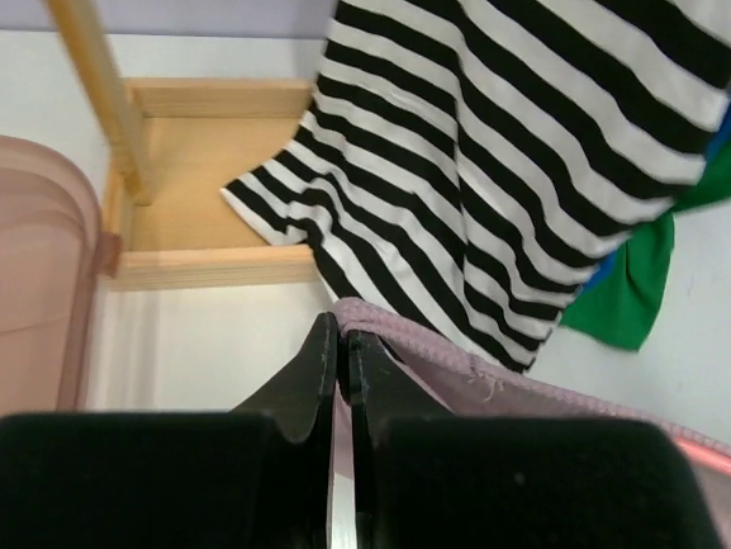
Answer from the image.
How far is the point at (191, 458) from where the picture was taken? 3.3 centimeters.
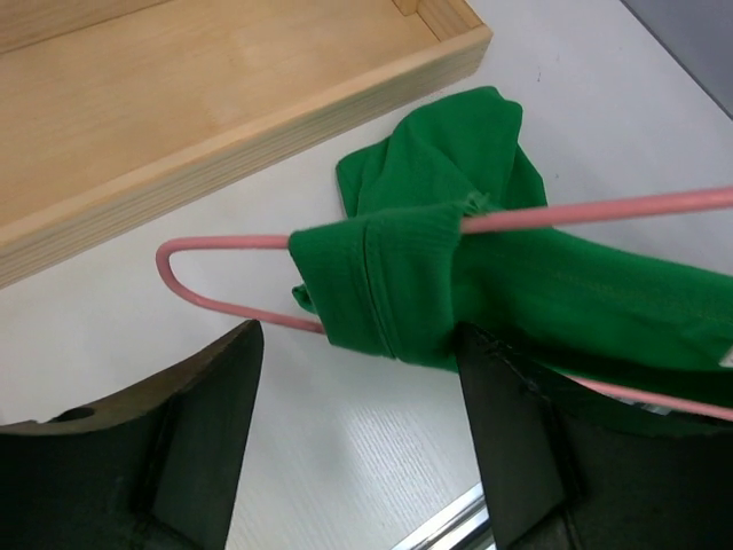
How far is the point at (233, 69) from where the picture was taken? 44.4 centimeters.
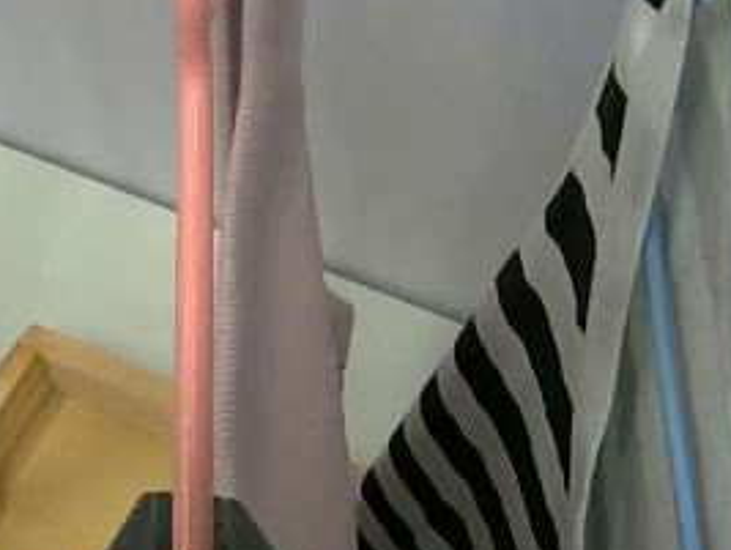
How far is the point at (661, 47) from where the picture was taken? 23.7 centimeters.
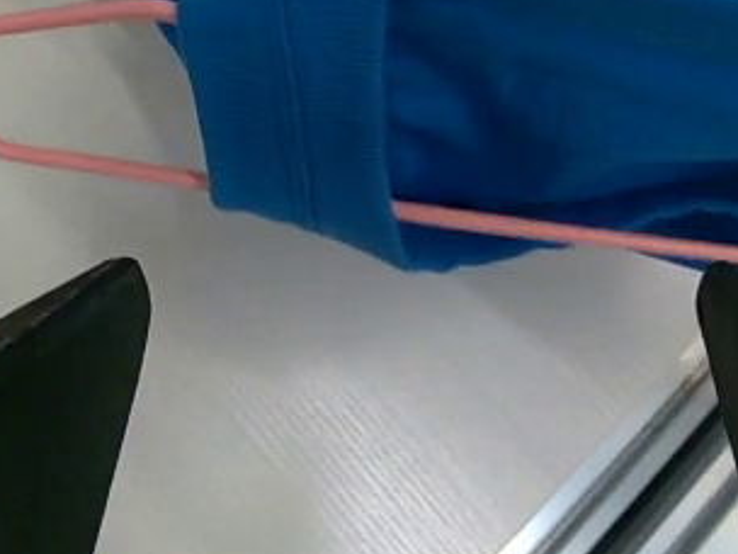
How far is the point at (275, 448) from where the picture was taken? 37.3 centimeters.
